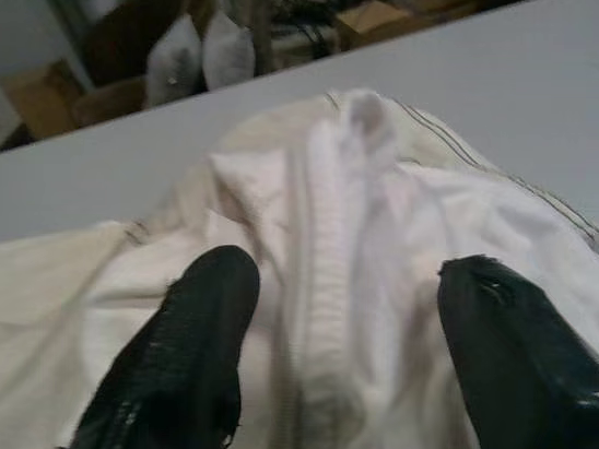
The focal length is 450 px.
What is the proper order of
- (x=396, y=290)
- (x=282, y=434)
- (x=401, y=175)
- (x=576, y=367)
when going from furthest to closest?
(x=401, y=175)
(x=396, y=290)
(x=282, y=434)
(x=576, y=367)

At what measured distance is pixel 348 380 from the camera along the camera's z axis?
8.6 cm

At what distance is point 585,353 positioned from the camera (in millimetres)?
63

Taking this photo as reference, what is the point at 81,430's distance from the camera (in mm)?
60

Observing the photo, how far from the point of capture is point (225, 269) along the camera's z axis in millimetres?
86

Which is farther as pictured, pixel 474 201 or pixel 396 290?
pixel 474 201

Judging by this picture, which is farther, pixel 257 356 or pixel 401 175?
pixel 401 175

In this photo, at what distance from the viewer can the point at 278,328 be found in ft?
0.32

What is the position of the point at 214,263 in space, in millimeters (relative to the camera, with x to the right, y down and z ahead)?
(-16, 8, 87)

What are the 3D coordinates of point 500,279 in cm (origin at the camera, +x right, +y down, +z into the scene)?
(3.6, 1.0, 7.9)

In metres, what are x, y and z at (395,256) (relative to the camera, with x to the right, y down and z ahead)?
(0.025, 0.008, 0.118)

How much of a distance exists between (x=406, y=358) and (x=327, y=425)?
0.02 metres

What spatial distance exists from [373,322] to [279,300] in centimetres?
2.2

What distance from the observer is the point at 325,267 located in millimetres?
101

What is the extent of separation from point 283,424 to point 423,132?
0.20m

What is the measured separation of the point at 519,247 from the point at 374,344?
73 mm

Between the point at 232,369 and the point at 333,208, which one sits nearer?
the point at 232,369

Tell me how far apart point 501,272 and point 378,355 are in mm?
30

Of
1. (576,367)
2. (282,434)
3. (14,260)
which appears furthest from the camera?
(14,260)

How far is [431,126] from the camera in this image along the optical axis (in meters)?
0.26

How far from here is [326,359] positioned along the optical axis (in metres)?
0.09

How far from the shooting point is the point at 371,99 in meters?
0.17
